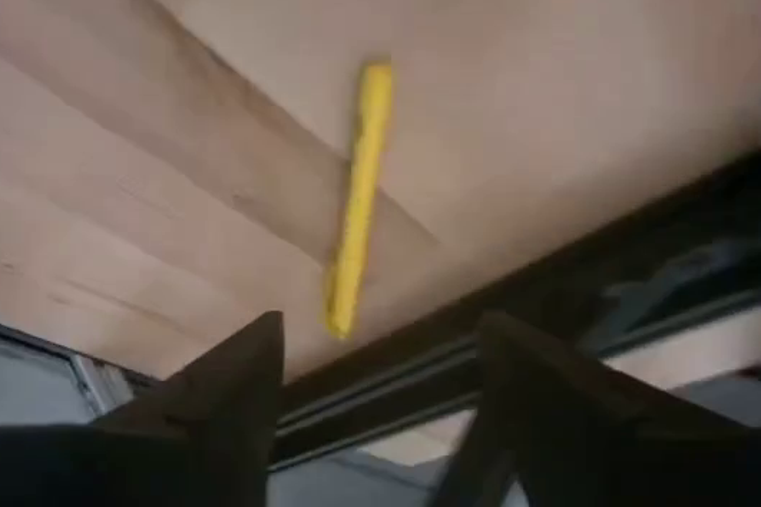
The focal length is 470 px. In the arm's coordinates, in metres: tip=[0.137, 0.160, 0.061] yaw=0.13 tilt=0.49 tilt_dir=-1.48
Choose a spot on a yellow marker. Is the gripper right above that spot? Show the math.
Yellow marker: pixel (359, 194)
Going straight down, the gripper lands at: (378, 160)
Error right in the picture ≈ -0.006 m
Error up in the picture ≈ -0.013 m
Picture right, in the arm's axes = (cos(yaw), sin(yaw)) = (cos(0.13), sin(0.13)) = (0.992, 0.130)
Picture up, in the arm's axes = (-sin(yaw), cos(yaw)) = (-0.130, 0.992)
Move = error right · picture right + error up · picture up = -0.006 · (0.992, 0.130) + (-0.013) · (-0.130, 0.992) = (-0.004, -0.014) m
Target = tip + move = (0.137, 0.160) + (-0.004, -0.014) = (0.133, 0.146) m
Distance to move = √((-0.004)² + (-0.014)²) = 0.015 m
Lined up (within 0.02 m)? 0.015 < 0.02, so yes
